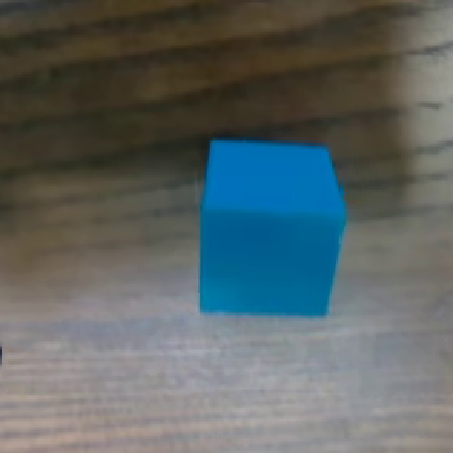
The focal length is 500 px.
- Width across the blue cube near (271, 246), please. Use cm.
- 2.6 cm
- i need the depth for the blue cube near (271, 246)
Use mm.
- 91 mm
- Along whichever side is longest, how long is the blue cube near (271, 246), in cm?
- 3.6 cm
